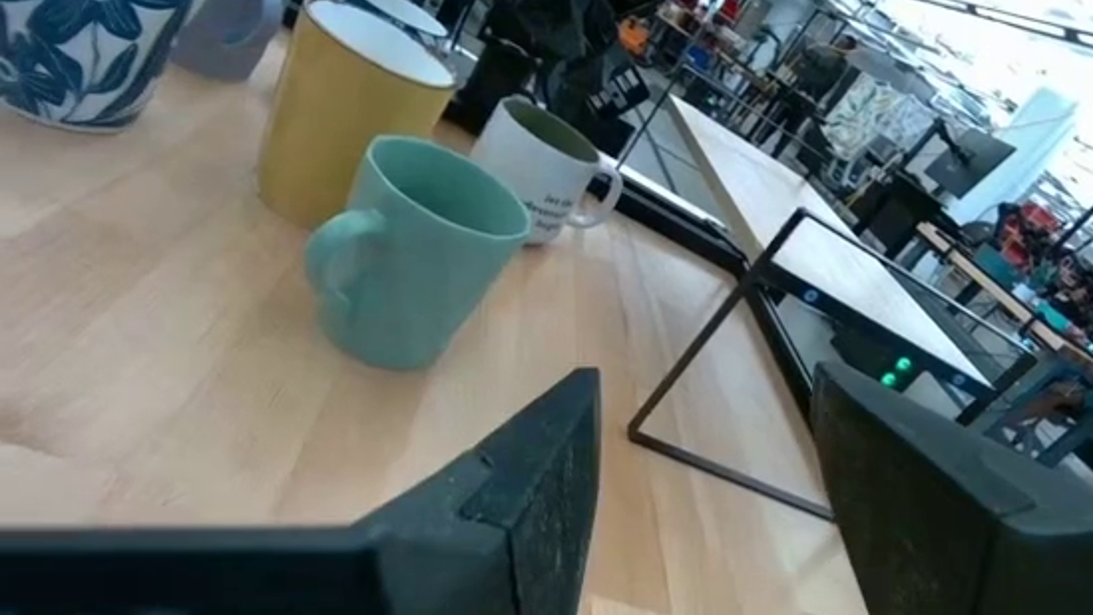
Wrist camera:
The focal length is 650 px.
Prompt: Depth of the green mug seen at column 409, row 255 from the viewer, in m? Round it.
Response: It's 0.28 metres away.

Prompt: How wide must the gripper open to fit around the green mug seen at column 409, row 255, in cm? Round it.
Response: About 8 centimetres, judging by the image.

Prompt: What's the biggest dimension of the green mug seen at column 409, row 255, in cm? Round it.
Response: I'd guess 12 centimetres.

